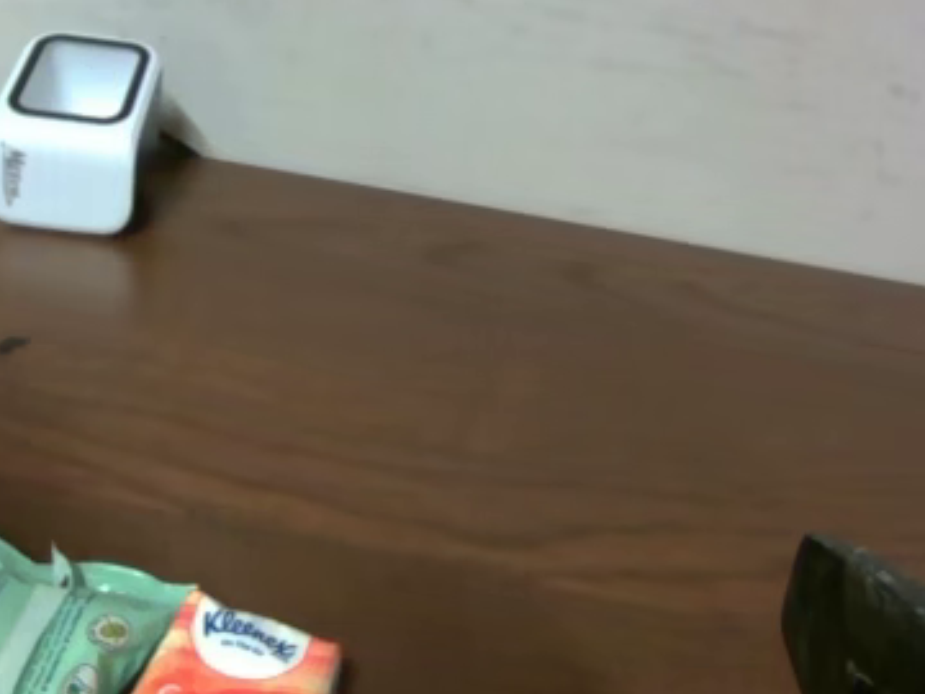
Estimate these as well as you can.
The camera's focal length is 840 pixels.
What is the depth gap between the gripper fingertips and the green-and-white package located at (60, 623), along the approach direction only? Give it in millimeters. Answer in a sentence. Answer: The green-and-white package located at (60, 623) lies ahead of the gripper tips, along the gripper axis, by 104 millimeters.
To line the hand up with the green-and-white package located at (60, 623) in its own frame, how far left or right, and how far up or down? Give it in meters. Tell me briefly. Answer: Shift 0.083 meters left and 0.107 meters down.
